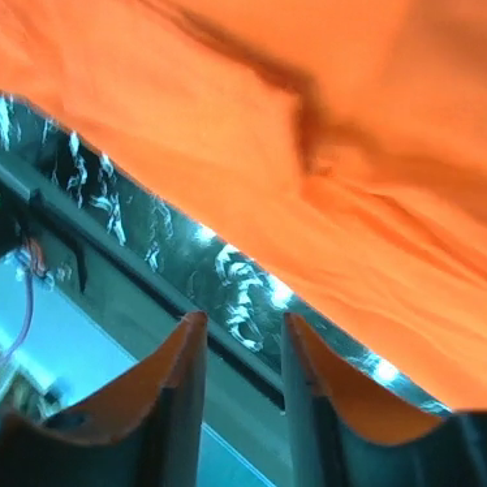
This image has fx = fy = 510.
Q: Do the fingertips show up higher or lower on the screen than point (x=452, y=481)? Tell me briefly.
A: In the 2D image, the fingertips appear higher than point (x=452, y=481).
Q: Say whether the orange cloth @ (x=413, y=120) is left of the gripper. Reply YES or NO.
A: NO
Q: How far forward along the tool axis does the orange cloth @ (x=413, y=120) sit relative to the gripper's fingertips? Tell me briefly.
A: Roughly 0.065 meters.
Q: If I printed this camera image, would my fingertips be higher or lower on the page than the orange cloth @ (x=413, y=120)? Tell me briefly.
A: The fingertips are lower in the camera image.
